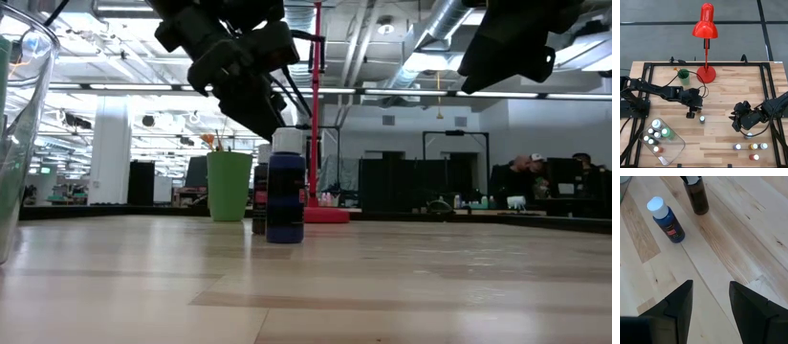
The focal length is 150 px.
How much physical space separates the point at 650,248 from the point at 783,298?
10.36 inches

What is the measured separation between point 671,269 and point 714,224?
4.90 inches

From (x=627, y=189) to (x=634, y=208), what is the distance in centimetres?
8.0

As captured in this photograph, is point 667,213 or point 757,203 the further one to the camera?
point 757,203

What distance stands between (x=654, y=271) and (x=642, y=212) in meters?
0.161

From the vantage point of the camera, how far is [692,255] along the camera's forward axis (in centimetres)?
29.2

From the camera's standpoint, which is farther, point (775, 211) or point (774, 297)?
point (775, 211)

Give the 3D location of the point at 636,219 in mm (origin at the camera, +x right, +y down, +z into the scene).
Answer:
(-160, -97, 356)

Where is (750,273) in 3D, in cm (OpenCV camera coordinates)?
(7.7, 2.3, 25.9)

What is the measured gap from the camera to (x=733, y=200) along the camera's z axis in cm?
32.1

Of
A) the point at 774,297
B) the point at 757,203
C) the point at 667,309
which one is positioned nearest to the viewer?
the point at 667,309

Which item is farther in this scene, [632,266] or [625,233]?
[625,233]

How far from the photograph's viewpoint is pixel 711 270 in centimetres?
27.4

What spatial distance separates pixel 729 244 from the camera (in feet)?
0.939

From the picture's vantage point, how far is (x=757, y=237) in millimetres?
280

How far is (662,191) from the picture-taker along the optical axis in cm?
37.2

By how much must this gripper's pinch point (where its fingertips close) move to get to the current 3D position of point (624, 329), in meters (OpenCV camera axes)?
(-0.025, -0.003, -0.075)

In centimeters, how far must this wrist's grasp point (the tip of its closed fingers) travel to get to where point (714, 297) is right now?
15.3

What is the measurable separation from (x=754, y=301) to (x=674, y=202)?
33.1cm

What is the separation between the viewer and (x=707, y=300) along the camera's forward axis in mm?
256

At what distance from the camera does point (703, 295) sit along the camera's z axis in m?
0.260

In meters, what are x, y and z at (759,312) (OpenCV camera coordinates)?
(0.023, 0.022, 0.065)

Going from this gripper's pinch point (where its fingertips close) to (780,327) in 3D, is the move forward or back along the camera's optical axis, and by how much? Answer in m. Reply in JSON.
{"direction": "back", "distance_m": 0.058}

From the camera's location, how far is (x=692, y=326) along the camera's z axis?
24.5 centimetres

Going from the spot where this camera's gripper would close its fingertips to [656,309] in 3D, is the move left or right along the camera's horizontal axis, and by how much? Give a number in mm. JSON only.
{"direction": "left", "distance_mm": 27}

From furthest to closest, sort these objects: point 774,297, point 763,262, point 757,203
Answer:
point 757,203 → point 763,262 → point 774,297

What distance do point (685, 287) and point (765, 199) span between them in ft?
0.942
